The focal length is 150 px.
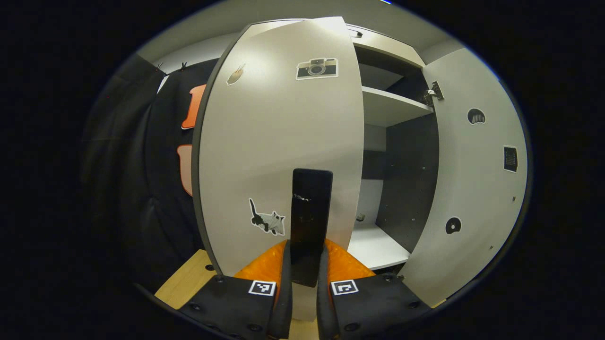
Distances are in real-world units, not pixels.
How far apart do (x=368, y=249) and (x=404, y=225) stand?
128 millimetres

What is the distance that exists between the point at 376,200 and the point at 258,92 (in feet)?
1.767

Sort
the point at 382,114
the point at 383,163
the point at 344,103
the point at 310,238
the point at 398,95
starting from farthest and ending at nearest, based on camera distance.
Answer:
the point at 383,163 → the point at 382,114 → the point at 398,95 → the point at 344,103 → the point at 310,238

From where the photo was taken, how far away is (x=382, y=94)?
0.775ft

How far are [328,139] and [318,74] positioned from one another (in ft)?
0.296

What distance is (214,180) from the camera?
0.197 meters

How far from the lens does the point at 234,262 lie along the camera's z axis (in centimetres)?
21.2

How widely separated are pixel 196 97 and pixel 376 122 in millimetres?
838

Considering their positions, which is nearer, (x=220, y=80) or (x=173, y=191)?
(x=220, y=80)

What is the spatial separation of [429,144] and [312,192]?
13.78 inches

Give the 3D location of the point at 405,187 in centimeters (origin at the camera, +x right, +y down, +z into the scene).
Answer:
(30.2, 5.1, 36.6)

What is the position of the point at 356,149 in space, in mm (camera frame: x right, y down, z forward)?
(53, -25, 138)

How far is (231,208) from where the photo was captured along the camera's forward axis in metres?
0.193

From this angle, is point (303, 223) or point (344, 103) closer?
point (303, 223)

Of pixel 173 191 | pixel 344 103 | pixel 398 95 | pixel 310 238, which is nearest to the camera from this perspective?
pixel 310 238

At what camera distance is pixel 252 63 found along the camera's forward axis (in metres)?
0.161

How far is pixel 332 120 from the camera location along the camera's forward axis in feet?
0.465

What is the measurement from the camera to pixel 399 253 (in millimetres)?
286

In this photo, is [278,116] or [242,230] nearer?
[278,116]

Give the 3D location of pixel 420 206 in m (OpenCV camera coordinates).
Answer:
(0.296, 0.097, 0.283)

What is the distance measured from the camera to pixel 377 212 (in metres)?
0.509

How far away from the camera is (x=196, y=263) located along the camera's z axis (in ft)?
1.489

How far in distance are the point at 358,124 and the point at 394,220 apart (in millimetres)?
417
